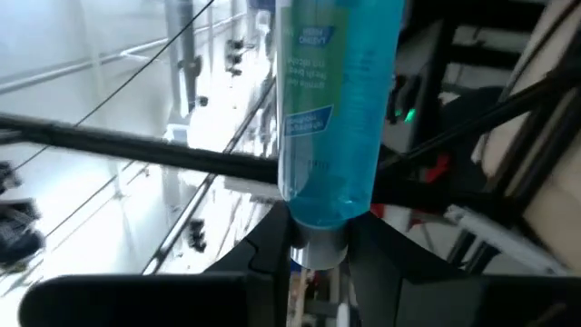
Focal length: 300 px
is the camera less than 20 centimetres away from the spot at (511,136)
Nope
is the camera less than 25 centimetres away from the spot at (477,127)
Nope
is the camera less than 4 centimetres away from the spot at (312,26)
Nope
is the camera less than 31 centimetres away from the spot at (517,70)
Nope
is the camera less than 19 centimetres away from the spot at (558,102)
Nope
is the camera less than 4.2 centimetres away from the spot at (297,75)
Nope
